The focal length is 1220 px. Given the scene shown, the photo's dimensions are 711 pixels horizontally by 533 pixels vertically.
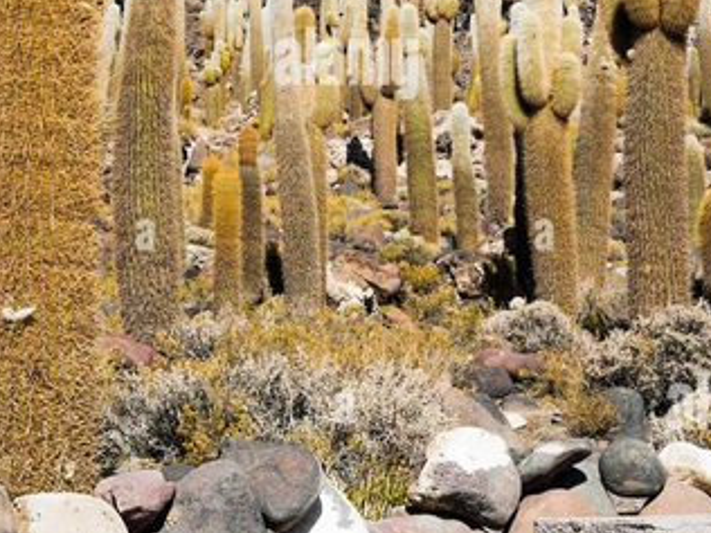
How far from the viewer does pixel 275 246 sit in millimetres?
15833

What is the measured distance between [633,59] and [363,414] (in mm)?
5726

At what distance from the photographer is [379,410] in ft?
22.9

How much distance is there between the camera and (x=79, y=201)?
19.7ft

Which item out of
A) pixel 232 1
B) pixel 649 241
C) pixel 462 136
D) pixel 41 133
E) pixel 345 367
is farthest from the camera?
pixel 232 1

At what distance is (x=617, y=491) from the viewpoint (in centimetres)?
639

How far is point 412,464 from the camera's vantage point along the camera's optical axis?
22.5ft

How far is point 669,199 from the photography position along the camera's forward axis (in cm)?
1107

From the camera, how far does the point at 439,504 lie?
6071 mm

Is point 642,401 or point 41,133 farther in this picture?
point 642,401

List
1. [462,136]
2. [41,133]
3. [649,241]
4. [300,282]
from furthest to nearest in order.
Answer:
[462,136]
[300,282]
[649,241]
[41,133]

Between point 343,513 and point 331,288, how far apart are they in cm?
870

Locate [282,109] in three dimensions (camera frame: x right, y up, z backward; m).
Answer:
(-0.86, 1.84, -14.16)

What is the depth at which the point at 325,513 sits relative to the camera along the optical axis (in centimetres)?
583

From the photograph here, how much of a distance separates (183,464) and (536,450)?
6.13 ft

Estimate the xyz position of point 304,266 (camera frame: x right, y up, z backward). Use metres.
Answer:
(-0.56, 0.01, -13.46)

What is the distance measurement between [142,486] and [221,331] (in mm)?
4349

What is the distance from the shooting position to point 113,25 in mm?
24350

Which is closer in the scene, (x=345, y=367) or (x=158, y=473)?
(x=158, y=473)

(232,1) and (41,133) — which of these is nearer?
(41,133)

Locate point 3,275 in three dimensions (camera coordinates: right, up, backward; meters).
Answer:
(-1.69, -0.04, -5.88)

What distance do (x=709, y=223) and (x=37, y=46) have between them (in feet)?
31.4

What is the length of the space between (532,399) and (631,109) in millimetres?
3188
